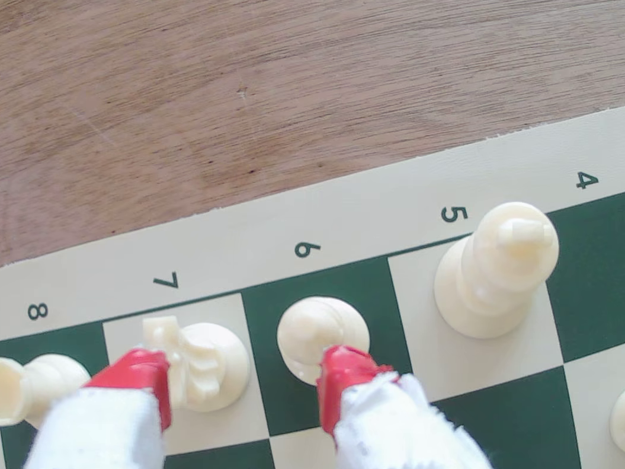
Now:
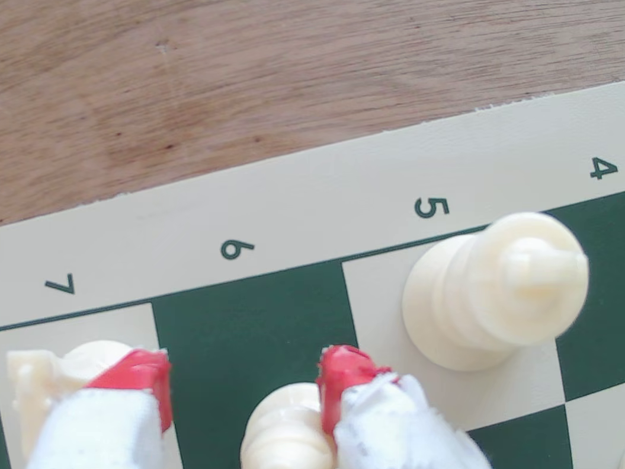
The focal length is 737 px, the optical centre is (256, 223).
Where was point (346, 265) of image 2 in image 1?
[390, 259]
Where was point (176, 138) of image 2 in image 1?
[257, 165]
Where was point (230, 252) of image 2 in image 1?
[302, 252]
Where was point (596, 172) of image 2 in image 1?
[581, 183]
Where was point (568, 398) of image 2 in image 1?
[566, 360]
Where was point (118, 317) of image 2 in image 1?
[214, 305]
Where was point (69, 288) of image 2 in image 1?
[173, 283]
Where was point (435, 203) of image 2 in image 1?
[456, 210]
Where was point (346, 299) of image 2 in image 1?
[391, 285]
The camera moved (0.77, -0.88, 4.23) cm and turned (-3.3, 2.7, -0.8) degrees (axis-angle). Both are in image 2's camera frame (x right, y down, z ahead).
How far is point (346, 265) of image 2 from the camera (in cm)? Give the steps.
Match in image 1: (390, 259)
Lens distortion: small
Corrected for the turn = (390, 259) rotated by (3.3, -2.7, 0.8) degrees = (354, 218)
Parallax in y = 218 − 265 = -47 px
Pixels from centre = 218 − 223 = -5 px
Depth = (focal length × move down − pixels from centre × move ahead) / parallax = (737 × (-0.88) − (-5) × 4.23) / (-47) = (-648.56 − (-21.15)) / (-47) = -627.41 / (-47) = 13.3 cm
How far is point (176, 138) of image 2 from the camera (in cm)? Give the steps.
Match in image 1: (257, 165)
Lens distortion: small
Corrected for the turn = (257, 165) rotated by (3.3, -2.7, 0.8) degrees = (223, 122)
Parallax in x = 223 − 176 = 47 px
Pixels from centre = 223 − 256 = -33 px
Depth = (focal length × move right − pixels from centre × move ahead) / parallax = (737 × 0.77 − (-33) × 4.23) / 47 = (567.49 − (-139.59)) / 47 = 707.08 / 47 = 15.0 cm
